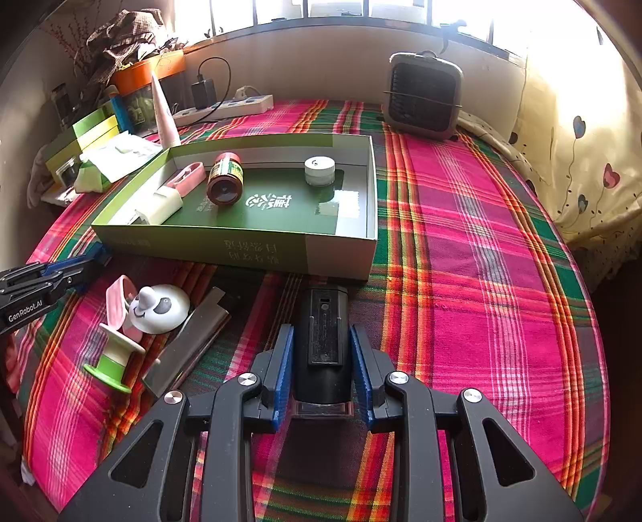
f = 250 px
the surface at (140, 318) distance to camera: 112 mm.
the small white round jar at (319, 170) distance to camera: 199 mm.
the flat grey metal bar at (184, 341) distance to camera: 116 mm.
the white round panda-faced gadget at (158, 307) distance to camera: 117 mm.
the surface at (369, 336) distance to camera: 127 mm.
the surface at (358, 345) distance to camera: 100 mm.
